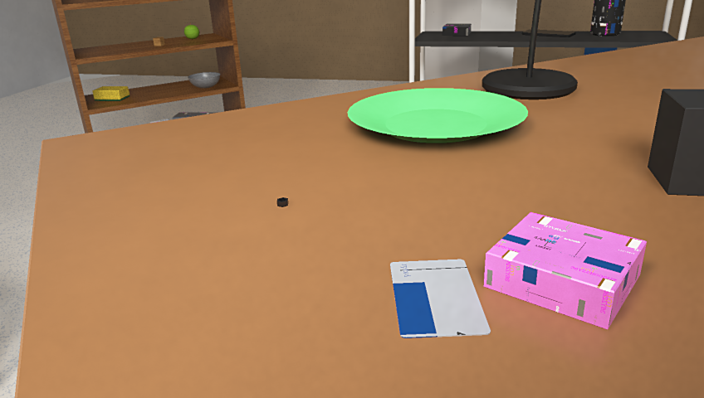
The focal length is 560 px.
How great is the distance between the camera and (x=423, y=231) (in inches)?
17.90

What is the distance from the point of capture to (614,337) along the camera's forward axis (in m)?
0.33

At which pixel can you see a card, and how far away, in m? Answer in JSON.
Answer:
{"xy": [437, 299], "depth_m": 0.367}

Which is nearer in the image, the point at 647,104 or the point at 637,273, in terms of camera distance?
the point at 637,273

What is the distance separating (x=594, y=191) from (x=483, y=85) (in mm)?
375

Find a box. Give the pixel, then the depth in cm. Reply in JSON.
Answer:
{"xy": [565, 268], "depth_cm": 34.7}

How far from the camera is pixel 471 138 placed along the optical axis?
651 millimetres

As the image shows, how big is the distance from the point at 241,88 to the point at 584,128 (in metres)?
1.80

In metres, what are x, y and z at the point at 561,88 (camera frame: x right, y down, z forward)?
(0.294, -0.155, 0.792)

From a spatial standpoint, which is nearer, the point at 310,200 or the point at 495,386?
the point at 495,386

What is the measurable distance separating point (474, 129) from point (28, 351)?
508 mm

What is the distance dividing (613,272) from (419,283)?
0.398 feet

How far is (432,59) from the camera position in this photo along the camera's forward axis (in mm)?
2362

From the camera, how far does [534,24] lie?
812 millimetres

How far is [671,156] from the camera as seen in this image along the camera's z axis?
49.2cm

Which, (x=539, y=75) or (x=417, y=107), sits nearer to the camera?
(x=417, y=107)

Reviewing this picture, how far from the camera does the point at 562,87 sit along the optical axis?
79.3 centimetres

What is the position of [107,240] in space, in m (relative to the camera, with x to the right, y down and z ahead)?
(-0.200, 0.034, 0.463)

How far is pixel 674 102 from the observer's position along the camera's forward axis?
0.49 m

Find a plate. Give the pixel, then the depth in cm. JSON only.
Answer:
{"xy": [437, 114], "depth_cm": 73.9}
